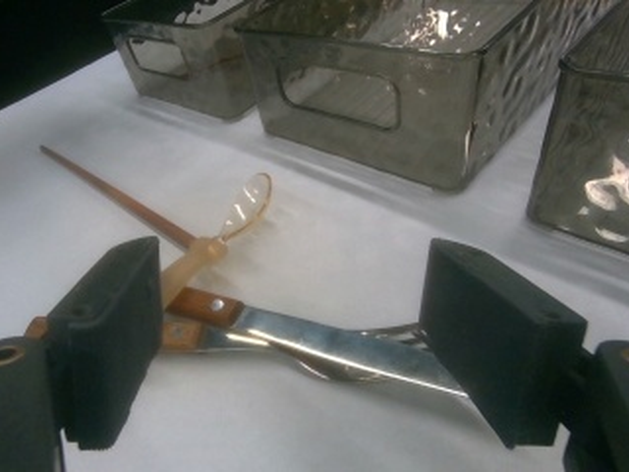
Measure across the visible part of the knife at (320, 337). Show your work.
Real size ≈ 1.3 cm
Edges: (315, 357), (324, 325)
Size in pixels = √((324 − 315)² + (357 − 325)²) = 33 px
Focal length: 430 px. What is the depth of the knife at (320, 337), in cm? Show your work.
Distance from the camera = focal length × real size ÷ size in pixels = 430 × 1.3 ÷ 33 = 16.9 cm
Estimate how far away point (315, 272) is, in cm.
21.3
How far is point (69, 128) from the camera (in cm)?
40.3
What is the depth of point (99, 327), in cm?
6.5
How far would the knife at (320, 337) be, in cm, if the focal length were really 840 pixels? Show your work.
Distance from the camera = focal length × real size ÷ size in pixels = 840 × 1.3 ÷ 33 = 33.1 cm
